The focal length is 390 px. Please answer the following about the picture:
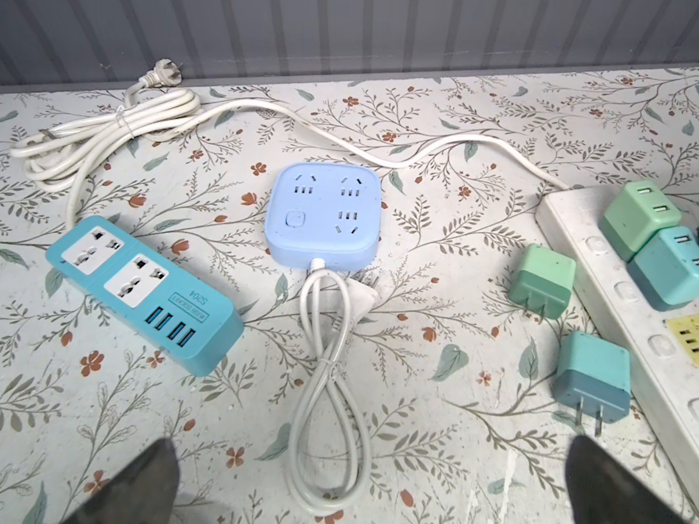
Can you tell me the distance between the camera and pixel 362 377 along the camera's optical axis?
29.2 cm

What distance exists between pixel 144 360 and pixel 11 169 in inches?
10.70

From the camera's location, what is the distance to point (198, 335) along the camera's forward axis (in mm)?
278

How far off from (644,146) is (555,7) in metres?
0.21

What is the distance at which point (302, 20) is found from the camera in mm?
478

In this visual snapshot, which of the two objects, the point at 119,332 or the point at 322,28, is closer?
the point at 119,332

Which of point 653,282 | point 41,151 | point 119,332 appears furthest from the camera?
point 41,151

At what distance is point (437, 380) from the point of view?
0.946 feet

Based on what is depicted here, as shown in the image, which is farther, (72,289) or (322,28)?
(322,28)

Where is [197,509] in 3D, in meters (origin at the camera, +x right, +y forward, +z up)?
(-0.092, 0.252, -0.140)

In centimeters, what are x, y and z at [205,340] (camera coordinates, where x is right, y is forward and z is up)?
(-9.7, 27.6, -4.9)

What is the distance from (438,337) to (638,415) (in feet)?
0.48

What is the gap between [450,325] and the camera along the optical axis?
1.019 ft

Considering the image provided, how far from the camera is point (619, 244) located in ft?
0.99

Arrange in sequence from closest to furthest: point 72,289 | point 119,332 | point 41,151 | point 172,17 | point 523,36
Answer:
point 119,332 → point 72,289 → point 41,151 → point 172,17 → point 523,36

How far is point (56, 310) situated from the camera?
0.33m

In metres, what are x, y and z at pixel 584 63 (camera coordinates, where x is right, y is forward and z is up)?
(0.346, 0.539, 0.272)

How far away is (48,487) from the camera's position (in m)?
0.26

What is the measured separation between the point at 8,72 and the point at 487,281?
0.64m

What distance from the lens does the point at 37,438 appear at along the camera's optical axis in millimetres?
276

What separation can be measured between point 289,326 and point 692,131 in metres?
0.51

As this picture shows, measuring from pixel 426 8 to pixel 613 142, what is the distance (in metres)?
0.27

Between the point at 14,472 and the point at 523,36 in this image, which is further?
the point at 523,36
